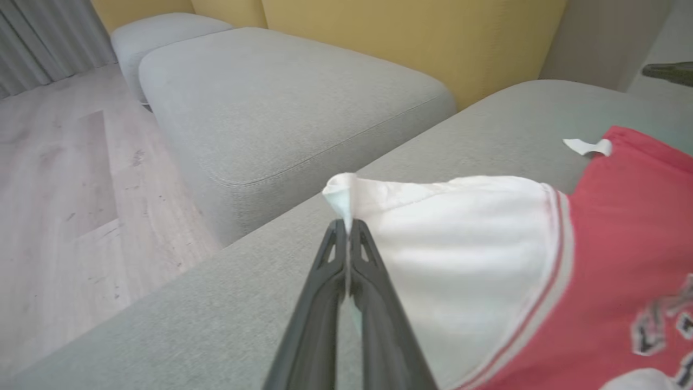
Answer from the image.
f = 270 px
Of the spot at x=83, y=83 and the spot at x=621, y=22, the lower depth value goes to the spot at x=621, y=22.
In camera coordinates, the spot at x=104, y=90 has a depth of 176.8 cm.
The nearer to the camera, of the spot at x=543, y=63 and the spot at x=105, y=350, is the spot at x=105, y=350.
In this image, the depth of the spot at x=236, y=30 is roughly 103.1 cm.
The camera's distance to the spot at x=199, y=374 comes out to 17.3 cm.
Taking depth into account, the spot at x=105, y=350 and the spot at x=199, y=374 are 9.6 cm apart.
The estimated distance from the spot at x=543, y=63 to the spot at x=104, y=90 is 251.7 cm.
